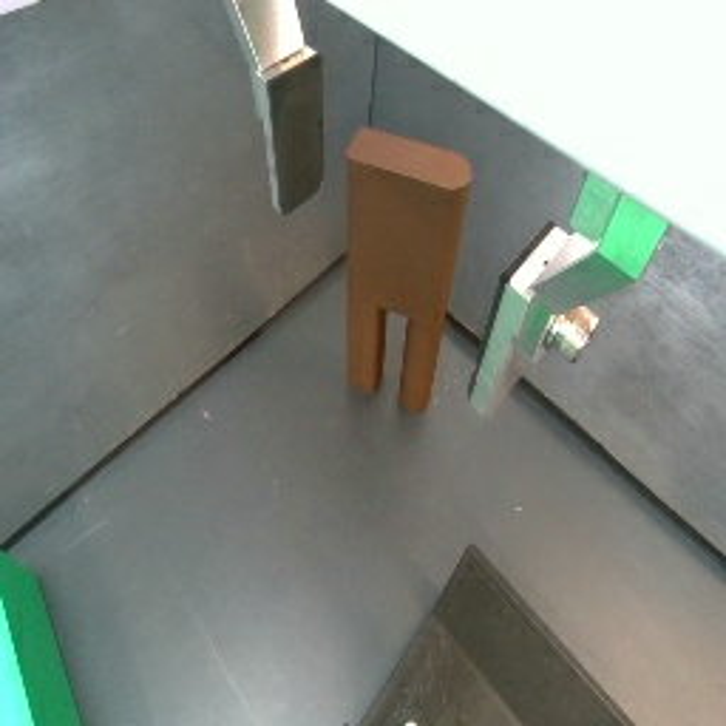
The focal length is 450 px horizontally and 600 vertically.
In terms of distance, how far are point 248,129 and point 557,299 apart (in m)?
0.311

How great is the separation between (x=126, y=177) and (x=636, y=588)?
392 millimetres

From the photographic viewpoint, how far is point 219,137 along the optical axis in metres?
0.337

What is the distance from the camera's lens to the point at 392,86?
398mm

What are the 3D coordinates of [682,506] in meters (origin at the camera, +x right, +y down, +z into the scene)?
(0.212, 0.068, 0.284)

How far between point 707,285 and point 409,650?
25.4cm

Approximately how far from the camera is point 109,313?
302mm

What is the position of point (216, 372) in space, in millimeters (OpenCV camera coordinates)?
(-108, 4, 349)

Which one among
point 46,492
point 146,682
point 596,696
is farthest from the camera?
point 46,492

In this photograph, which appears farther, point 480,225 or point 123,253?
point 480,225

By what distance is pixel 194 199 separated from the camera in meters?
0.329

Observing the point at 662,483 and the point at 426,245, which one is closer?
the point at 426,245

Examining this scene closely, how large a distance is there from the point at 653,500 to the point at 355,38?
36.5 cm

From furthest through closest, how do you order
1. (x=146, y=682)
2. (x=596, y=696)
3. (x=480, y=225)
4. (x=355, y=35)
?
(x=355, y=35) > (x=480, y=225) > (x=146, y=682) > (x=596, y=696)

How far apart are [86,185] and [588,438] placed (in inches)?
14.72

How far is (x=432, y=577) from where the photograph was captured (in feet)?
0.911

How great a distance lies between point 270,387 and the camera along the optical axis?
0.343 meters

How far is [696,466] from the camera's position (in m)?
0.281

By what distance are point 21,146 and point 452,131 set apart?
307 mm

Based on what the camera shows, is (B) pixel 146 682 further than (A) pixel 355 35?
No

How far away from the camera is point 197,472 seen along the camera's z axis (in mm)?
309

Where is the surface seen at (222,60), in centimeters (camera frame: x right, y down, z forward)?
(-10.0, -17.4, 33.6)

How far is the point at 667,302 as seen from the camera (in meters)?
0.291
